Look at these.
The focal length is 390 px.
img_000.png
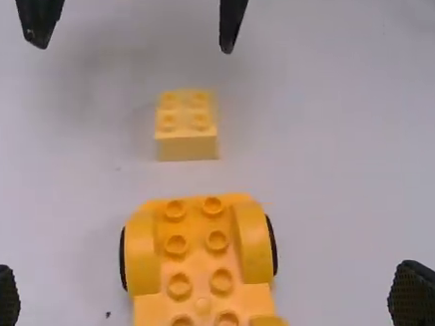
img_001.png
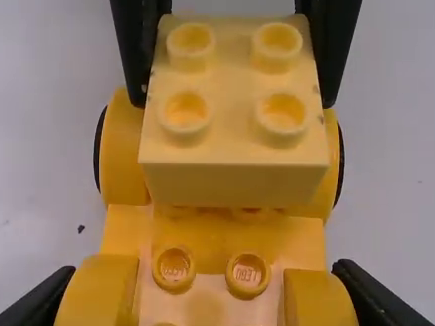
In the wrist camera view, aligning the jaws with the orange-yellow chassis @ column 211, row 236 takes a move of 0.1 cm to the right and 1.6 cm up.
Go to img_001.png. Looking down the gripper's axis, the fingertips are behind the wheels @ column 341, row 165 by 1.3 cm.
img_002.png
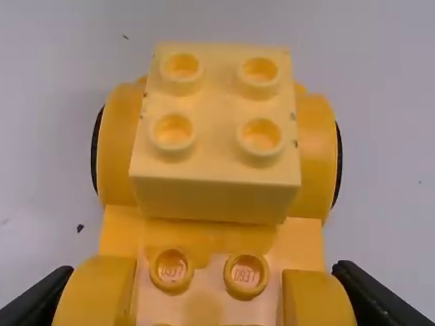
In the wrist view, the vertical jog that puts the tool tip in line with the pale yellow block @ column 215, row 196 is 3.0 cm up.
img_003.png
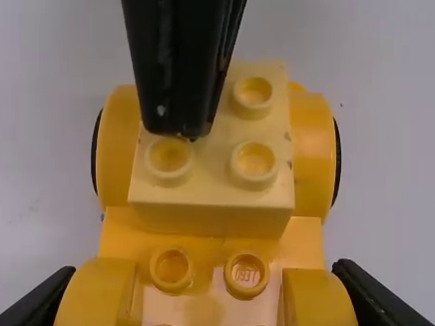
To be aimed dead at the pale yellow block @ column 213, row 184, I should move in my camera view up.
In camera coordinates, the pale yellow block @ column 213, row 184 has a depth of 7.6 cm.
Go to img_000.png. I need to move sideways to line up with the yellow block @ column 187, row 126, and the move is 0.9 cm to the left.
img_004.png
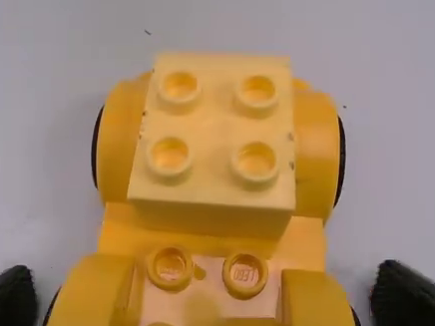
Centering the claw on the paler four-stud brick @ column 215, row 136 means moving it 0.2 cm to the right and 3.9 cm up.
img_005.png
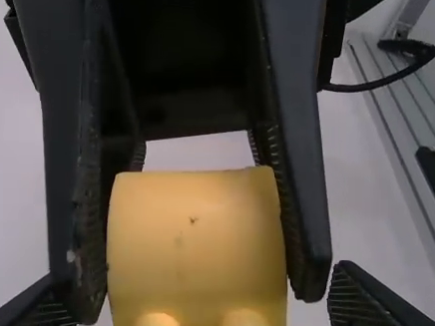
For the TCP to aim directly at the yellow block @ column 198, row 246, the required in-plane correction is 0.1 cm to the left and 2.5 cm up.
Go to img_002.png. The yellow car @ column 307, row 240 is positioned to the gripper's right.
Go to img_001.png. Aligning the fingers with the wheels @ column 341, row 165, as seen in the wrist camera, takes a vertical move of 2.6 cm up.
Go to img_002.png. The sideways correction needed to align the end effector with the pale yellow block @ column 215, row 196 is 0.2 cm to the right.
